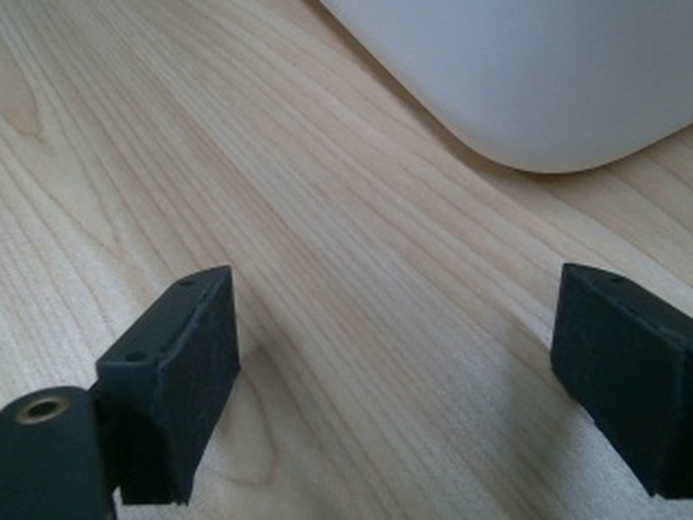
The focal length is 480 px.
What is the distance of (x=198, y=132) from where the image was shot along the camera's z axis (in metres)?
0.141

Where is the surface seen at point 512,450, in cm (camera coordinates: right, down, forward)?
(3.4, 3.9, 9.5)

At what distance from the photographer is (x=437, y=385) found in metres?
0.102

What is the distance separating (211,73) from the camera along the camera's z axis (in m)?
0.154

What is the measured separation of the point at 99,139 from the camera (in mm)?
140

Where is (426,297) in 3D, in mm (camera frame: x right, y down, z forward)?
(19, 9, 113)

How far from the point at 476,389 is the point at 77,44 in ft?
0.551

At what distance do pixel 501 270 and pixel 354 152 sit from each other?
0.053 m

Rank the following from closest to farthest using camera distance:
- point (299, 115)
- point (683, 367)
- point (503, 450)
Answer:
1. point (683, 367)
2. point (503, 450)
3. point (299, 115)

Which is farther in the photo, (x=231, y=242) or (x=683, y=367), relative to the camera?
(x=231, y=242)

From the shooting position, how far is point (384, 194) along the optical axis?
12.8cm

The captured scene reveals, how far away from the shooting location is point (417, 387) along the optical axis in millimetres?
102

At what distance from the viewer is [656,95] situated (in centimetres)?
10.9

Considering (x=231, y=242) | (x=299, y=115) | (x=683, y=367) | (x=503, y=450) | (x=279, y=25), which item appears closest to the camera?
(x=683, y=367)

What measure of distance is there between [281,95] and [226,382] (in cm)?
9.7

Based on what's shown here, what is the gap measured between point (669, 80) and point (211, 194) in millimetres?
115

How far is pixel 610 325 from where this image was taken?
7.4cm

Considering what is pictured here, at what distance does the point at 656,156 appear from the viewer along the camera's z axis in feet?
0.439

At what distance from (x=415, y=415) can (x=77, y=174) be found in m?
0.111

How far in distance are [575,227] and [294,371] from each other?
3.15 inches

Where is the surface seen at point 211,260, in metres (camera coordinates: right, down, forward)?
(-0.033, 0.000, 0.119)

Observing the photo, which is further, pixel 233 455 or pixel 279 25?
pixel 279 25
